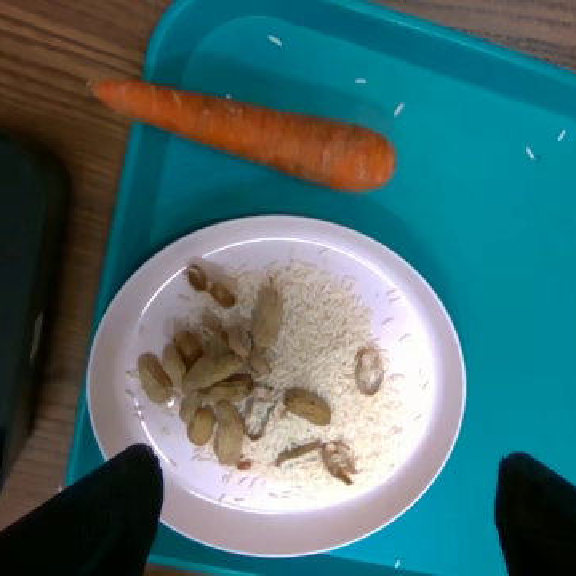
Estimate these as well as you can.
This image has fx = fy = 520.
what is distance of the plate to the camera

28.9 cm

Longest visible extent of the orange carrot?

12.4 cm

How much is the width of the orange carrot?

2.1 cm

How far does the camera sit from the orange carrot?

22.0 cm

